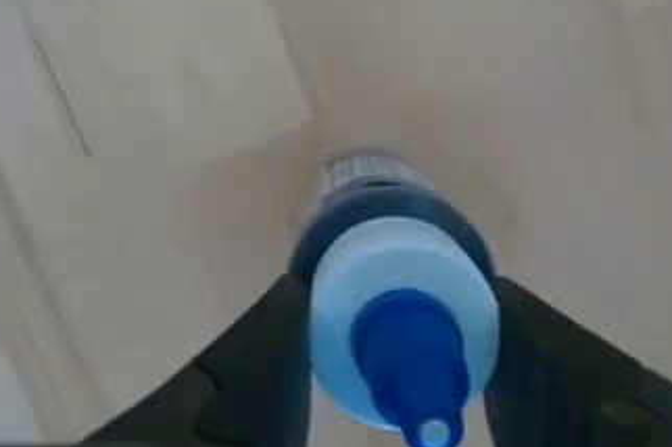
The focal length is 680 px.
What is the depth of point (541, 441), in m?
0.078
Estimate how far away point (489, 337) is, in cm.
9.0
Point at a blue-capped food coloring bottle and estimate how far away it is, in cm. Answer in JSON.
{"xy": [387, 314], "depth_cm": 8.8}
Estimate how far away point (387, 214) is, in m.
0.107
